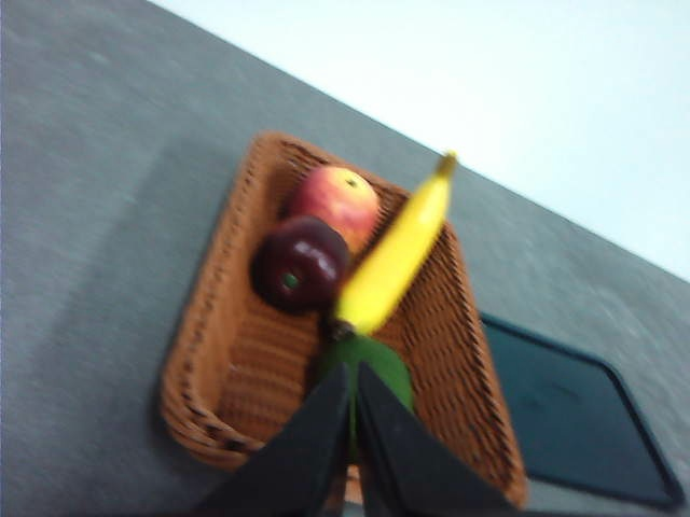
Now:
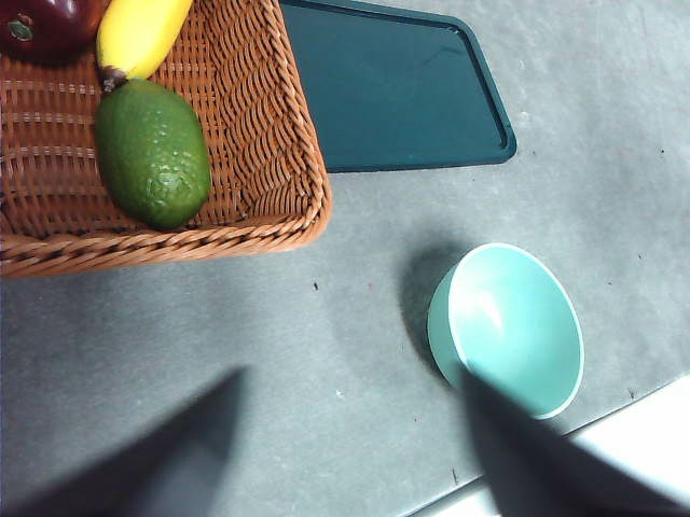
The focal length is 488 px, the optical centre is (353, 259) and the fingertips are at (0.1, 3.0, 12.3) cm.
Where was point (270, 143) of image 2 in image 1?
[458, 420]
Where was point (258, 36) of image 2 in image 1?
[456, 328]
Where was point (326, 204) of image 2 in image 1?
[522, 491]
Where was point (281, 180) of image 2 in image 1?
[469, 459]
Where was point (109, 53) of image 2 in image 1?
[347, 312]
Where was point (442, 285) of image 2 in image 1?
out of view
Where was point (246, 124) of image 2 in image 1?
[433, 399]
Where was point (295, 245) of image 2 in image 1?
out of view
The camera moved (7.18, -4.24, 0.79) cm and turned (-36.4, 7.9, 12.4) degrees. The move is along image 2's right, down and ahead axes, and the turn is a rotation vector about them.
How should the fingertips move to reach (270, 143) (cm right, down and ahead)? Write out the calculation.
Same point in image 1: (458, 420)
Lens distortion: small
Corrected for the turn = (458, 420) rotated by (36.4, -7.9, -12.4) degrees = (385, 82)
Shift in x = 385 - 270 = 115 px
Pixels from centre = 385 - 353 = 32 px
Depth = (focal length · move right - pixels from centre · move ahead) / shift = (488 · 7.18 - 32 · 0.79) / 115 = (3503.84 - 25.28) / 115 = 3478.56 / 115 = 30.2 cm
Right of the camera = (x - centre x) · depth / focal length = (270 - 353) · 30.2 / 488 = -5.1 cm
Down from the camera = (y - centre y) · depth / focal length = (143 - 259) · 30.2 / 488 = -7.2 cm
Offset = (right, down, depth) - fingertips = (-5.1, -7.2, 30.2) - (0.1, 3.0, 12.3) = (-5.2, -10.2, 17.9) cm
Between the fingers? no
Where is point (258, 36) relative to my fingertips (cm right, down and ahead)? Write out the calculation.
Same point in image 1: (456, 328)
Lens distortion: small
Corrected for the turn = (456, 328) rotated by (36.4, -7.9, -12.4) degrees = (371, -21)
Shift in x = 371 - 258 = 113 px
Pixels from centre = 371 - 353 = 18 px
Depth = (focal length · move right - pixels from centre · move ahead) / shift = (488 · 7.18 - 18 · 0.79) / 113 = (3503.84 - 14.22) / 113 = 3489.62 / 113 = 30.9 cm
Right of the camera = (x - centre x) · depth / focal length = (258 - 353) · 30.9 / 488 = -6.0 cm
Down from the camera = (y - centre y) · depth / focal length = (36 - 259) · 30.9 / 488 = -14.1 cm
Offset = (right, down, depth) - fingertips = (-6.0, -14.1, 30.9) - (0.1, 3.0, 12.3) = (-6.1, -17.1, 18.6) cm
Between the fingers? no
